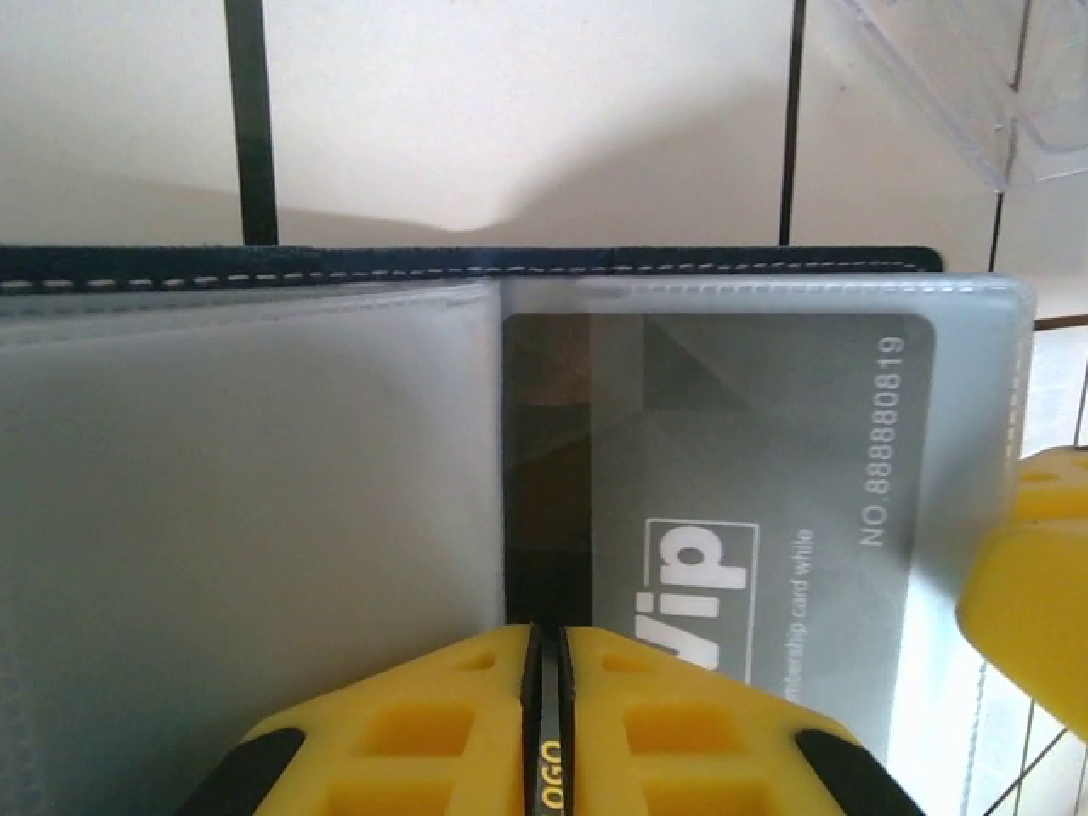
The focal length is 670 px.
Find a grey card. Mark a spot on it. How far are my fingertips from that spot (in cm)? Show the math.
Where the fingertips would meet: pixel (550, 656), depth ~ 9.4 cm
Grey card: pixel (757, 437), depth ~ 8.6 cm
Forward = object depth - fingertip depth = 8.6 - 9.4 = -0.8 cm
Right of the fingertips ~ 2.6 cm
Down from the fingertips ~ -3.1 cm
Straight-line distance = sqrt(forward**2 + right**2 + down**2) = sqrt((-0.8)**2 + 2.6**2 + (-3.1)**2) = 4.1 cm
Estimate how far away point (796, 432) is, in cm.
8.5
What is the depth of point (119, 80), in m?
0.067
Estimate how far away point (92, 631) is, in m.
0.063
